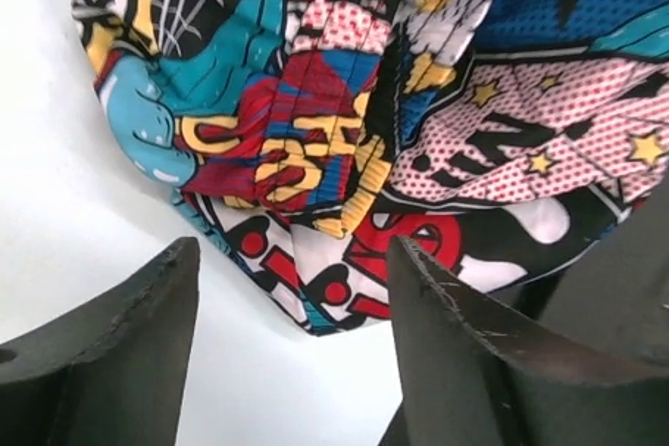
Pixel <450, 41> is 4 centimeters above the tabletop.
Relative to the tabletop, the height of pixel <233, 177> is 5 centimeters.
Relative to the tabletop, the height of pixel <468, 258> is 3 centimeters.
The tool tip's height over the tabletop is 15 centimeters.
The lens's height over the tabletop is 30 centimeters.
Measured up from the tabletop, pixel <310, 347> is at 0 centimeters.
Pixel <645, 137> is 4 centimeters above the tabletop.
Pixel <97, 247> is 0 centimeters above the tabletop.
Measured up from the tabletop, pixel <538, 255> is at 3 centimeters.
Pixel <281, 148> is 5 centimeters above the tabletop.
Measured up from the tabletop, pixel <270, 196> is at 6 centimeters.
